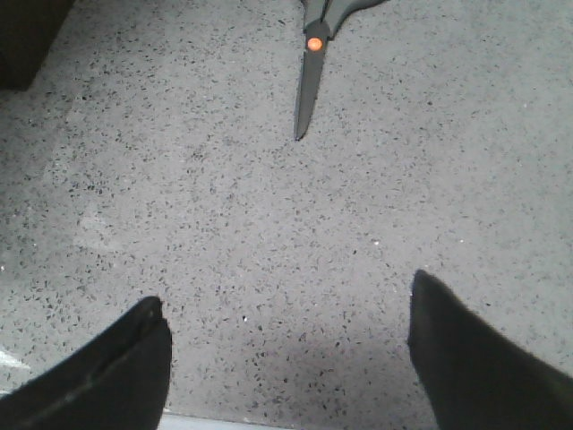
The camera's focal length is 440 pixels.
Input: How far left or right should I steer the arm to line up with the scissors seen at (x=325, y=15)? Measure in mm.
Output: 26mm right
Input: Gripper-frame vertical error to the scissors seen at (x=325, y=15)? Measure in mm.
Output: 87mm up
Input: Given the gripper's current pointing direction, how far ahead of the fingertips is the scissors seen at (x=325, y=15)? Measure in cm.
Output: about 26.5cm
